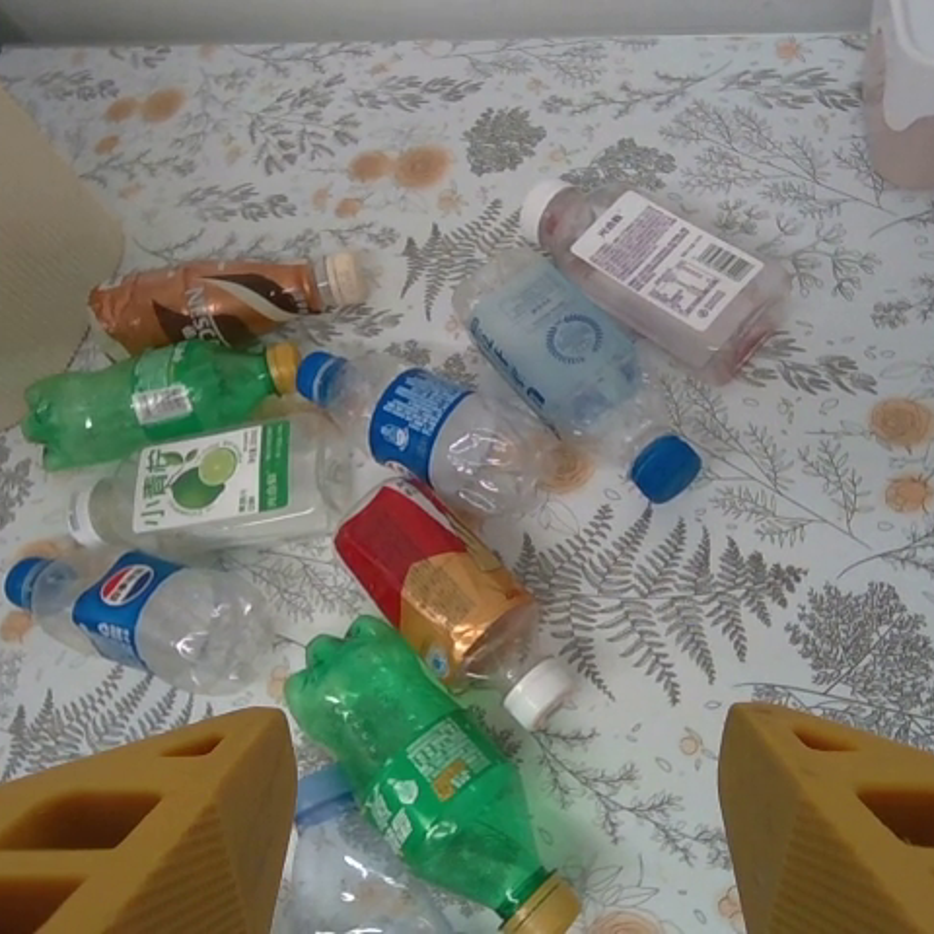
where's the green bottle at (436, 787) relative to the fingertips? xyz in m, axes x right, y down, z forward
-0.027, 0.096, 0.215
